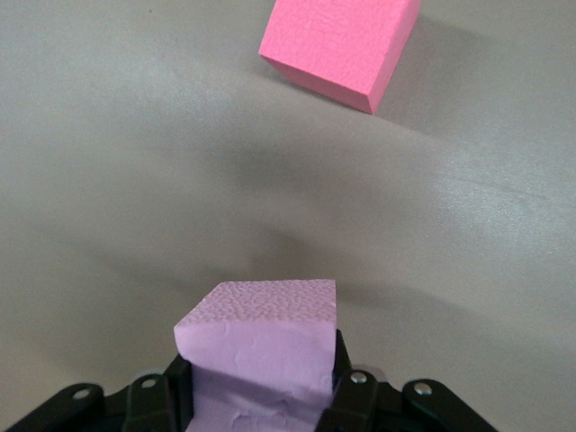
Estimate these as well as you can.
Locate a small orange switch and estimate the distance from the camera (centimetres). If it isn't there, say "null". null
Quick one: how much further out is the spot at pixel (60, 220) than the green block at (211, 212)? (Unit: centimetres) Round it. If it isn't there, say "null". null
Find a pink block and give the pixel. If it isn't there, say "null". (261, 346)
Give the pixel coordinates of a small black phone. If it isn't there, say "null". null
